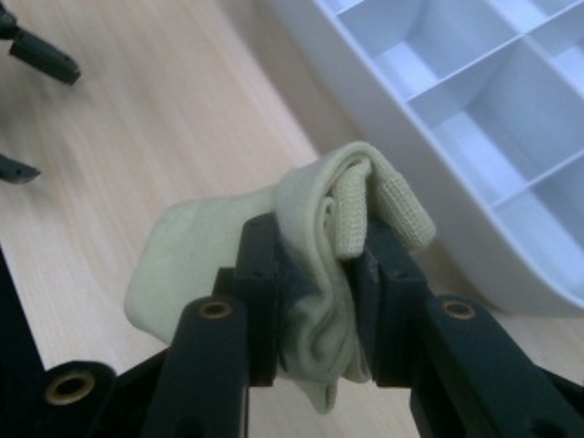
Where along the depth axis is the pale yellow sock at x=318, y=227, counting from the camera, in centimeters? 8.8 cm
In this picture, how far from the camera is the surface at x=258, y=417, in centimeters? 21.2 cm
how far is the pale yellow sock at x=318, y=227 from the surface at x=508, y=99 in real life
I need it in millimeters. 193 mm
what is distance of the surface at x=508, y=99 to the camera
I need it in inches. 8.9 in
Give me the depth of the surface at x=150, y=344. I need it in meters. 0.227 m
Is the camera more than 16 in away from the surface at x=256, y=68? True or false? False
